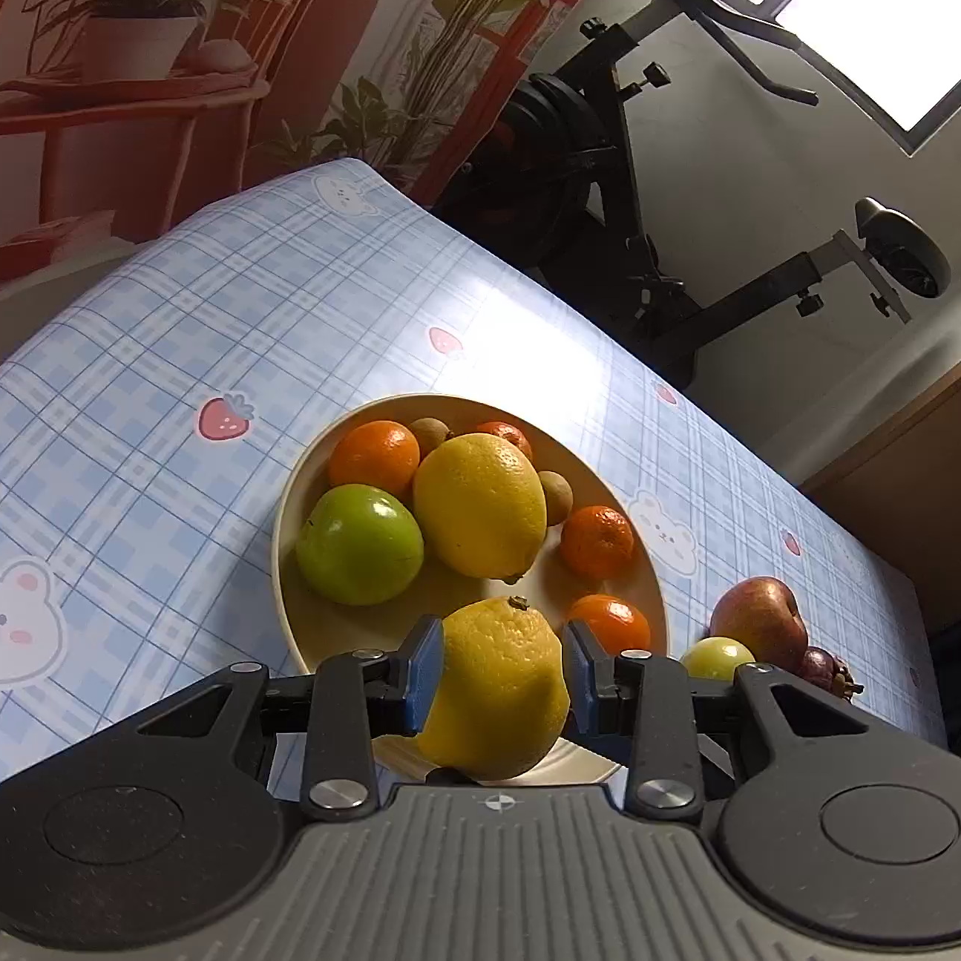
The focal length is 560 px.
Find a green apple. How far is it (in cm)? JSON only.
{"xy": [358, 547], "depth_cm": 18.7}
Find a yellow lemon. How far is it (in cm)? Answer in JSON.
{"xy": [477, 493], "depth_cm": 21.6}
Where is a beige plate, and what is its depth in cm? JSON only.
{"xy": [317, 627], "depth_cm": 19.0}
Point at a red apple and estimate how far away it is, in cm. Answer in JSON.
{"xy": [758, 614], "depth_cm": 28.7}
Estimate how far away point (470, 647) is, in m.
0.15
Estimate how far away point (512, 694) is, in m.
0.14
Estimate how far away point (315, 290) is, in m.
0.31
